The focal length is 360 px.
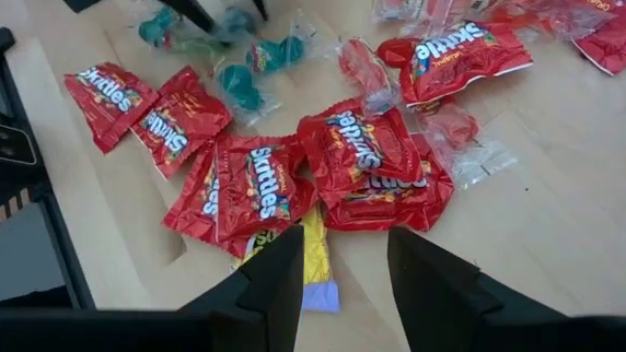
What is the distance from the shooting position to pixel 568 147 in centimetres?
21.3

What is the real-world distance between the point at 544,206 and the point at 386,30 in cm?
16.1

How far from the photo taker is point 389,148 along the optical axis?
225 millimetres

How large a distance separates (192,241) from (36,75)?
26.2 cm

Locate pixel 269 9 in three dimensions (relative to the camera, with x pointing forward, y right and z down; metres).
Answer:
(0.299, -0.037, -0.142)

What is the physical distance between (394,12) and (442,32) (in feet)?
0.144

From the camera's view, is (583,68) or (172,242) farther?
(172,242)

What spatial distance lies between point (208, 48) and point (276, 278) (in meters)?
0.282

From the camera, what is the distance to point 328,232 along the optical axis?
240mm

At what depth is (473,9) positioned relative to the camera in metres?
0.242

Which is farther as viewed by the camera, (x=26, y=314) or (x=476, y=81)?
(x=476, y=81)

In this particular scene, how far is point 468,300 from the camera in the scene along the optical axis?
0.205 ft

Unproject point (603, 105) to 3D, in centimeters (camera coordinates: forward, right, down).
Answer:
(21.2, 17.6, -4.3)

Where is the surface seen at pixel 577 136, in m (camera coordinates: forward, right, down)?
(0.213, 0.161, -0.024)

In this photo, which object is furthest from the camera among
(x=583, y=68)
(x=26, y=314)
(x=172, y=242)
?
(x=172, y=242)

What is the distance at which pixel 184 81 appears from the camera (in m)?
0.299

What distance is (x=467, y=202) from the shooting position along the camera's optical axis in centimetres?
22.1

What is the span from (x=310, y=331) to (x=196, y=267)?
9.7 centimetres

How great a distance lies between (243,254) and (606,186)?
22.7 cm

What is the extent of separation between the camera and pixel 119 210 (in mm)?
292

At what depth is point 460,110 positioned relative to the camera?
227 mm

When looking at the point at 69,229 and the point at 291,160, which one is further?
the point at 69,229

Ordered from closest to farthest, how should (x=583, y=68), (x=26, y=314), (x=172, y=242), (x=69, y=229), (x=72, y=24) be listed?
(x=26, y=314) → (x=583, y=68) → (x=172, y=242) → (x=69, y=229) → (x=72, y=24)
